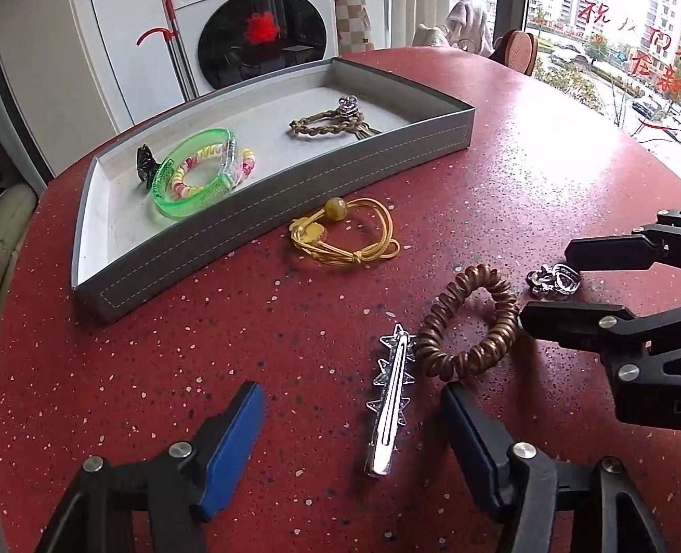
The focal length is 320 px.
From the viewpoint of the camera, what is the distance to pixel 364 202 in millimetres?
180

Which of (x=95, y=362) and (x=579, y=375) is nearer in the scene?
(x=579, y=375)

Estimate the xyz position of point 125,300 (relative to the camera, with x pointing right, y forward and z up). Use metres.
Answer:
(-0.121, 0.152, -0.011)

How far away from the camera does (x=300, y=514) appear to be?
0.313 feet

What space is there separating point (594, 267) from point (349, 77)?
314mm

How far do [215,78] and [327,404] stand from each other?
1265 mm

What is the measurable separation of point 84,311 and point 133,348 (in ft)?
0.216

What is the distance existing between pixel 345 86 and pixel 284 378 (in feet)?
1.087

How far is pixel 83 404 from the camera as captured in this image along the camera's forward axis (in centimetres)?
12.6

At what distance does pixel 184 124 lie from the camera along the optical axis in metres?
0.281

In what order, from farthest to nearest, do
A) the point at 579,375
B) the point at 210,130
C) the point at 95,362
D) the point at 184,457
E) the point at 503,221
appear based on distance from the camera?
the point at 210,130, the point at 503,221, the point at 95,362, the point at 579,375, the point at 184,457

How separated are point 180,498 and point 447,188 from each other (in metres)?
0.213

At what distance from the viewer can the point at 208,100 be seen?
281mm

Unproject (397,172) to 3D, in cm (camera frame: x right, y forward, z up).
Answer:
(3.9, 21.1, 7.2)

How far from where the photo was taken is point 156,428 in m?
0.118

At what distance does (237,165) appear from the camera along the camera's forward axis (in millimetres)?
202

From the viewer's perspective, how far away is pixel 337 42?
3.582 ft

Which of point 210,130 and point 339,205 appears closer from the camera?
point 339,205

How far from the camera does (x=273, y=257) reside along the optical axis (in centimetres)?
17.4

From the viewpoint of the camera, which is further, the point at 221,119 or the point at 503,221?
the point at 221,119

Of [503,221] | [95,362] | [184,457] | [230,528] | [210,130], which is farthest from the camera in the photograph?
[210,130]

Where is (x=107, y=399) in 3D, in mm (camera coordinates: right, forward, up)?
(-124, 127, -61)

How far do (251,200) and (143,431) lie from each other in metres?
0.129
